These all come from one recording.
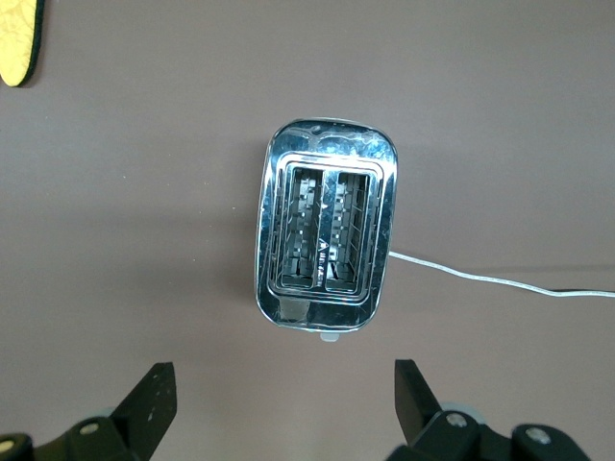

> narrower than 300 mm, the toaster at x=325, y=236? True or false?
True
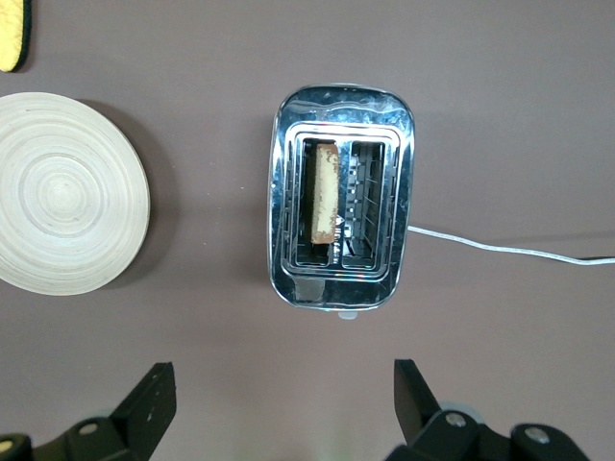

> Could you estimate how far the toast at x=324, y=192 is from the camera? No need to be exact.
361 mm
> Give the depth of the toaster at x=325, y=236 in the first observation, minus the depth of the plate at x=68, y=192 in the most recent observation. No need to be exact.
-146 mm
